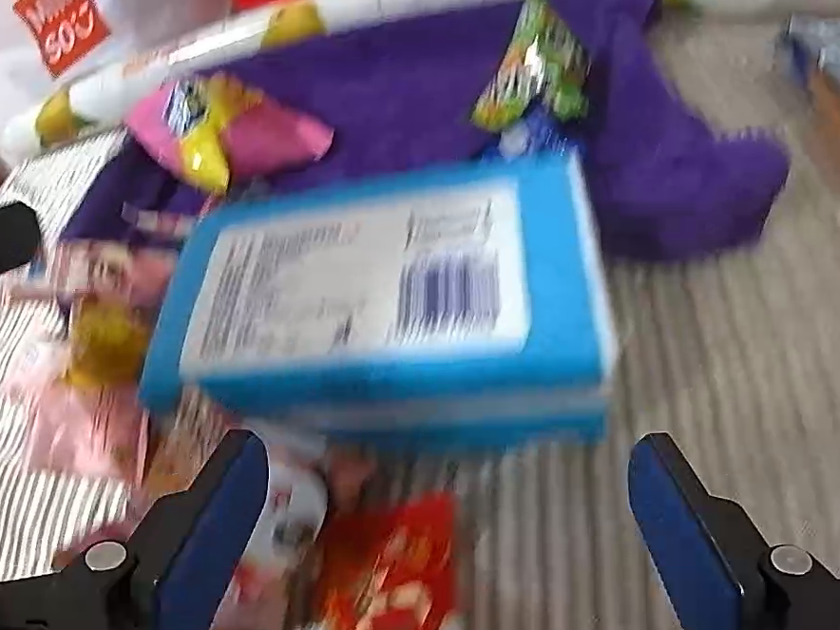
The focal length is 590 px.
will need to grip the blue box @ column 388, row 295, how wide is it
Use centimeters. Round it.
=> Roughly 10cm.
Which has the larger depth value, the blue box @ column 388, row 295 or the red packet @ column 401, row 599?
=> The blue box.
